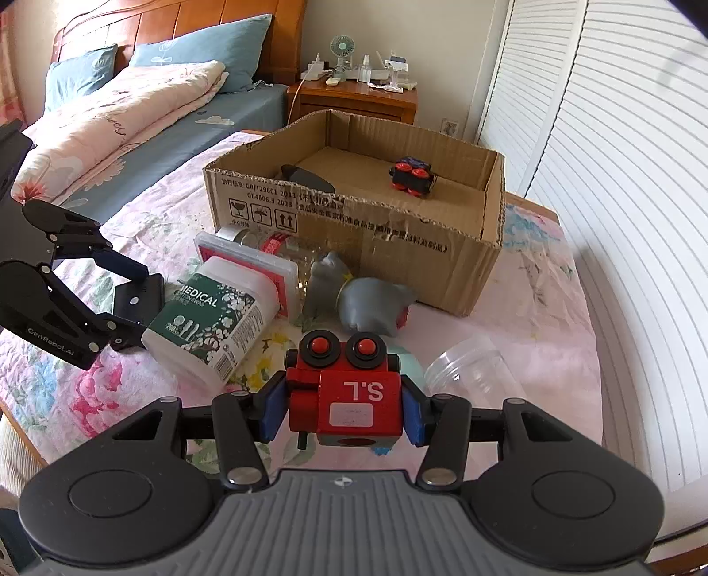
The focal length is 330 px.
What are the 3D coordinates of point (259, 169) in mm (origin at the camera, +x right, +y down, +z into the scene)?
(-89, -147, 331)

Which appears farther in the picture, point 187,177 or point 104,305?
point 187,177

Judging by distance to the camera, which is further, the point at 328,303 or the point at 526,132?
the point at 526,132

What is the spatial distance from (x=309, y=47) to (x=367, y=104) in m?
0.519

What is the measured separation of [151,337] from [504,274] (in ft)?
1.034

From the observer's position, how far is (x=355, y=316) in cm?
21.4

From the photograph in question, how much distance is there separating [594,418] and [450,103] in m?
1.519

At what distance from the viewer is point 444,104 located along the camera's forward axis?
1.287 m

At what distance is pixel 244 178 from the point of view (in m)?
0.244

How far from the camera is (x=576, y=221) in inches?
19.34

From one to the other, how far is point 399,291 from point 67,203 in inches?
27.88

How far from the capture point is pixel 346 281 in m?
0.230

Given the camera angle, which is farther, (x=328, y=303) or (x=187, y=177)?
(x=187, y=177)

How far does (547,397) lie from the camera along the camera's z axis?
0.698 feet

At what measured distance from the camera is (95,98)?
0.698 metres

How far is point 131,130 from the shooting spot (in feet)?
2.137

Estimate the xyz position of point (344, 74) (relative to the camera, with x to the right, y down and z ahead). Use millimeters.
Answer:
(11, -951, 1128)

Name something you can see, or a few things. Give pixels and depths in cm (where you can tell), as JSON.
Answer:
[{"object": "clear plastic jar", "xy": [474, 372]}, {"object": "dark toy car", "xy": [412, 177], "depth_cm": 35.5}, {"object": "red toy car", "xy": [348, 390], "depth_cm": 11.7}, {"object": "grey figurine", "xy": [367, 297], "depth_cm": 21.8}]
